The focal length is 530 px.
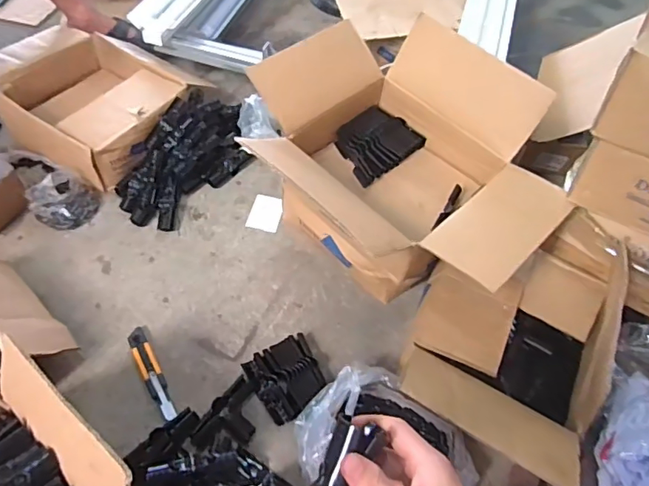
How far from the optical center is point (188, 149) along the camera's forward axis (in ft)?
3.819

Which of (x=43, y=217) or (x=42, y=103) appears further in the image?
(x=42, y=103)

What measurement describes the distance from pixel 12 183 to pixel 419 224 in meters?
0.816

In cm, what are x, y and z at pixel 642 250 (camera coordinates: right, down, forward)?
(50.9, 1.2, 85.1)

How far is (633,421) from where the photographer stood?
2.695ft

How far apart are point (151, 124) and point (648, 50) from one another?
3.001ft

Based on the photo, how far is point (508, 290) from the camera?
932 mm

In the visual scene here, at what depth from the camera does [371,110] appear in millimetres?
1082

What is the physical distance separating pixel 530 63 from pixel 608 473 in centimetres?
116.9

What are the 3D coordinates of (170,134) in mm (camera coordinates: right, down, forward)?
(-339, -240, 1149)

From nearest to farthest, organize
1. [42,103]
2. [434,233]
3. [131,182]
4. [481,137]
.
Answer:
[434,233]
[481,137]
[131,182]
[42,103]

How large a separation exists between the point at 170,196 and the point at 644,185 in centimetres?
87.1

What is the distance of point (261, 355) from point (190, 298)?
0.637ft

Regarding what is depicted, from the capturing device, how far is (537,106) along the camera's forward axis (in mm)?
904

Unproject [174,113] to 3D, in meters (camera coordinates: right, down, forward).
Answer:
(-0.332, -0.286, 1.152)

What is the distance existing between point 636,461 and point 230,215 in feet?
2.790

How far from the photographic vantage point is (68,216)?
108.2 cm

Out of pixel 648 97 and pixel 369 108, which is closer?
pixel 648 97

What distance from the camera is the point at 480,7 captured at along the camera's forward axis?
136.3cm

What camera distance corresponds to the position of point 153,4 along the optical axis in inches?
48.56

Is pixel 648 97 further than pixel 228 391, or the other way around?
pixel 228 391

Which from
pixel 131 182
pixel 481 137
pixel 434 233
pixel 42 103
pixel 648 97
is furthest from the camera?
pixel 42 103

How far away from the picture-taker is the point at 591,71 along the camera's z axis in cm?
117.5
